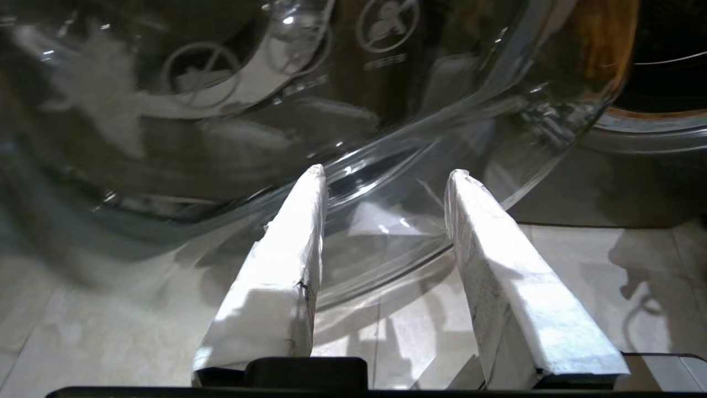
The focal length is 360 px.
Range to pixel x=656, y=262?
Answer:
802 mm, roughly.
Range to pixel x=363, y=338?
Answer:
715 mm, roughly.
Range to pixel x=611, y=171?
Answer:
641 mm, roughly.
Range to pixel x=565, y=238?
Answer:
824 mm, roughly.
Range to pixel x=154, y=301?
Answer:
757 mm, roughly.
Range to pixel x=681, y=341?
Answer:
720 mm, roughly.
